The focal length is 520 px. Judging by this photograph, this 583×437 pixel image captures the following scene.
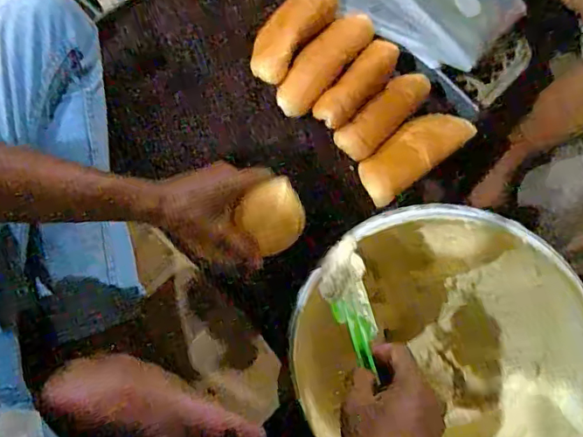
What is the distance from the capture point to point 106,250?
0.57m

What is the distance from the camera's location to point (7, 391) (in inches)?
18.11

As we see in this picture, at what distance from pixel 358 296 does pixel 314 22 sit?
374mm

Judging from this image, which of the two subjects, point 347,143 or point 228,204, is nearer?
point 228,204

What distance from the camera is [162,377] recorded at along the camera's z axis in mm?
563

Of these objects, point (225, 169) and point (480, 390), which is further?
point (480, 390)

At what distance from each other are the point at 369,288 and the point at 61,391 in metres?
0.39

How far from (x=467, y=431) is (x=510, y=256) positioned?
20.4cm

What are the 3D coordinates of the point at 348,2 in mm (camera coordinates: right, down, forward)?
(75, -290, 700)

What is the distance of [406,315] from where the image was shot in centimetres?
65.9

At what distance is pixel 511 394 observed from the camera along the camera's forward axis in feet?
1.98

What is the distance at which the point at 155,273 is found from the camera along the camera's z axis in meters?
0.60

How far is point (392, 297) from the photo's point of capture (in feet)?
2.21

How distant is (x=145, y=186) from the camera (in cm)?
48.7

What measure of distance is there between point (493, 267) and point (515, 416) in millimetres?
167

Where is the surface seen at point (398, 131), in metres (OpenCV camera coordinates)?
(0.134, -0.110, 0.661)

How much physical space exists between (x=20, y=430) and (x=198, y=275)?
0.806ft

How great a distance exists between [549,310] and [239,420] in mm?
352

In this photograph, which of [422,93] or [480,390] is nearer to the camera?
[480,390]

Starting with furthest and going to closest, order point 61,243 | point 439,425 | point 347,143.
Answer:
1. point 347,143
2. point 61,243
3. point 439,425

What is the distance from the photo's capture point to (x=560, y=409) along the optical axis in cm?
56.3

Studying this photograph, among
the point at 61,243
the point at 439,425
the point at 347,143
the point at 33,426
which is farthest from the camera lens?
the point at 347,143

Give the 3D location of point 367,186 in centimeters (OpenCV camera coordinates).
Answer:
(9.4, -4.0, 65.2)
